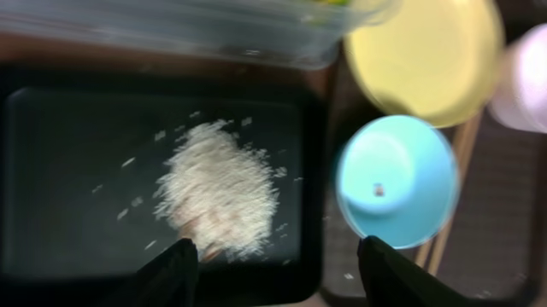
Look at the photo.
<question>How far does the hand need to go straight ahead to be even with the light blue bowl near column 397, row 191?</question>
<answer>6.9 inches</answer>
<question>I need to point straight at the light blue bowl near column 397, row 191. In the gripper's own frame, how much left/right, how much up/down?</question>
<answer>5.1 inches right; 3.7 inches down</answer>
